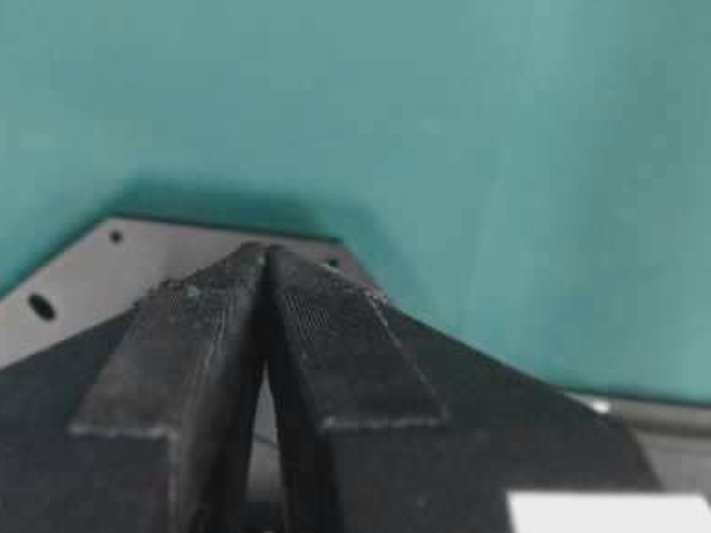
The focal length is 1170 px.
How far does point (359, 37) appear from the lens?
0.428m

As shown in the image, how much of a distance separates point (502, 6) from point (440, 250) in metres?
0.097

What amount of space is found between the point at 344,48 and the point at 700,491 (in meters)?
0.245

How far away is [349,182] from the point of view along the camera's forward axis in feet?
1.471

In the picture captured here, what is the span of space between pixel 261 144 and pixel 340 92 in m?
0.035

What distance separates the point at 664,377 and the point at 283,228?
0.551 feet

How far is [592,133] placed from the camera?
44.9cm

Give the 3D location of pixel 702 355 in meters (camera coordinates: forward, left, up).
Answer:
(0.487, -0.140, -0.036)

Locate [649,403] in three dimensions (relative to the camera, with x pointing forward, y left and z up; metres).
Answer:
(0.491, -0.119, -0.056)

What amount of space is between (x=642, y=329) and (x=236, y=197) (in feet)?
0.563

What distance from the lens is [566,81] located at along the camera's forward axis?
441 millimetres

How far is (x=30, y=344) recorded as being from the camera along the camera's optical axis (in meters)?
0.446

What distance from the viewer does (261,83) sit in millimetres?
431

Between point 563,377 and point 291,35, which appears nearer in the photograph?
point 291,35

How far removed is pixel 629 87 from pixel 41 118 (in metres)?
0.220

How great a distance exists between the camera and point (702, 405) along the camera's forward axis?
0.495m

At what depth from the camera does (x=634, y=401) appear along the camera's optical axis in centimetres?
48.9

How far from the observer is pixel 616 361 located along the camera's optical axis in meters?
0.485

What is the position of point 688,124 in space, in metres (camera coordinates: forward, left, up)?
(0.451, -0.125, 0.054)

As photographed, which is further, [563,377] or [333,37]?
[563,377]
